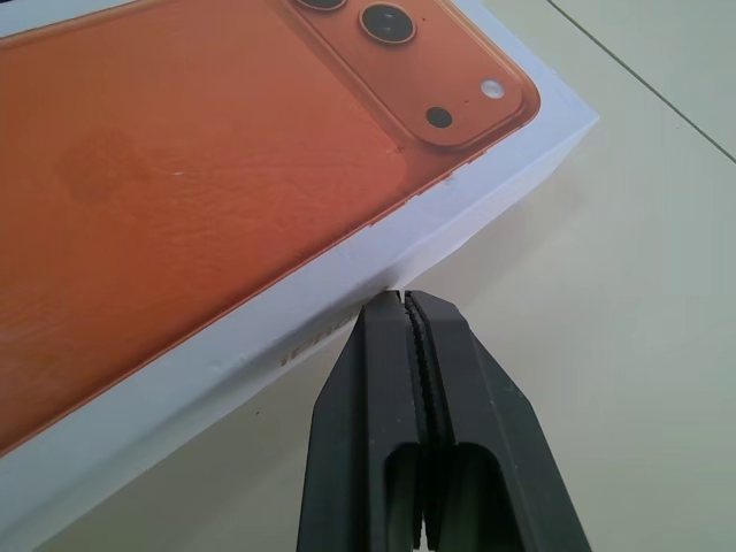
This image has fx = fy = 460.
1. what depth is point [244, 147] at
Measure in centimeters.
Depth: 9.6 cm.
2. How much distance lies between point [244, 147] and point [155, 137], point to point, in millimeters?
Around 18 mm.
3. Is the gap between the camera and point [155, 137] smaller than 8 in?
yep
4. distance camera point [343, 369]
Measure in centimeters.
Point [343, 369] sits about 7.1 cm away.
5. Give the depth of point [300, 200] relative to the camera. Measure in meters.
Around 0.093 m.
